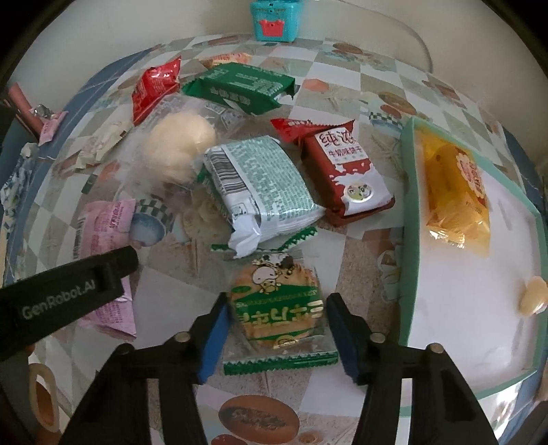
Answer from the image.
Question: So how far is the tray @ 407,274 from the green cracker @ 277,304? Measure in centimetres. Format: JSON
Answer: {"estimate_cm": 8.1}

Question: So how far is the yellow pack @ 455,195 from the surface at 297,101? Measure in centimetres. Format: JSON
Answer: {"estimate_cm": 16.8}

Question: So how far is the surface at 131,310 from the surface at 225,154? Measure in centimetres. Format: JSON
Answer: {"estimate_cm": 12.8}

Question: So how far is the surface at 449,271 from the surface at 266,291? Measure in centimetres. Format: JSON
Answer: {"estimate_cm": 14.4}

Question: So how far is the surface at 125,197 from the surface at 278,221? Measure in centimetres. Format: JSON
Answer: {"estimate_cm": 14.3}

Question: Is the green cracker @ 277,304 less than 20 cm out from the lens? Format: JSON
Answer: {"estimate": true}

